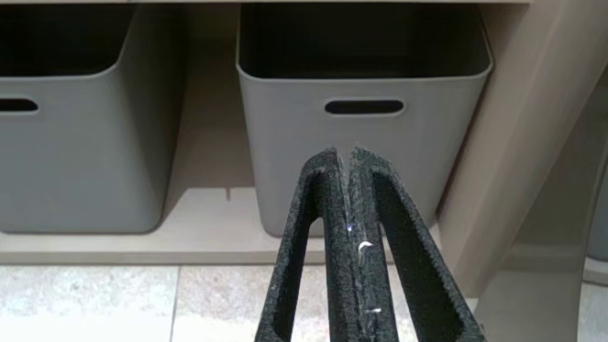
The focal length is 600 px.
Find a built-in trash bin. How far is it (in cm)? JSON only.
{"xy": [373, 87], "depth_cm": 58.5}
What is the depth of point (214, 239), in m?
0.824
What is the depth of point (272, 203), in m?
0.752
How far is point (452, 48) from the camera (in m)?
0.697
